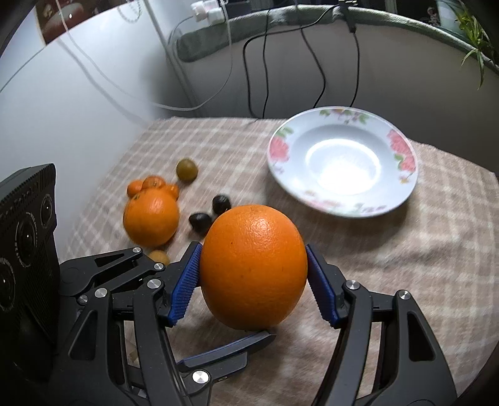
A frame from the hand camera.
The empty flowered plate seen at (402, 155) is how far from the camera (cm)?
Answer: 16.8 cm
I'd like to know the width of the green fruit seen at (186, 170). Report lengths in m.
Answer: 0.032 m
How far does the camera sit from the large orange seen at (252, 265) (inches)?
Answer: 3.3 in
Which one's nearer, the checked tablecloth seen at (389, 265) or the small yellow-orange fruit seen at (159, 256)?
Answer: the checked tablecloth
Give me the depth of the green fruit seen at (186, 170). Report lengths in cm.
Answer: 25.4 cm
